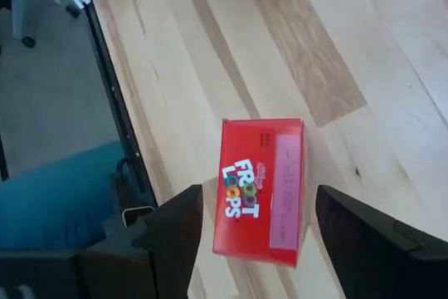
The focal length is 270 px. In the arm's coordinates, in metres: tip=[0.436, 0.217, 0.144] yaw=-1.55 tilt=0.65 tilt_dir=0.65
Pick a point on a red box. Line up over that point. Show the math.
Red box: pixel (261, 221)
Where the gripper would land: (277, 197)
Offset right in the picture ~ -0.008 m
Offset up in the picture ~ -0.012 m
Picture right, in the arm's axes = (cos(yaw), sin(yaw)) = (cos(-1.55), sin(-1.55)) = (0.021, -1.000)
Picture up, in the arm's axes = (-sin(yaw), cos(yaw)) = (1.000, 0.021)
Move = offset right * picture right + offset up * picture up = -0.008 * (0.021, -1.000) + (-0.012) * (1.000, 0.021) = (-0.012, 0.008) m
New position = tip + move = (0.436, 0.217) + (-0.012, 0.008) = (0.424, 0.225) m
Length of the move = sqrt((-0.012)**2 + 0.008**2) = 0.014 m
Lined up to begin with (within 0.02 m)? 0.014 < 0.02, so yes
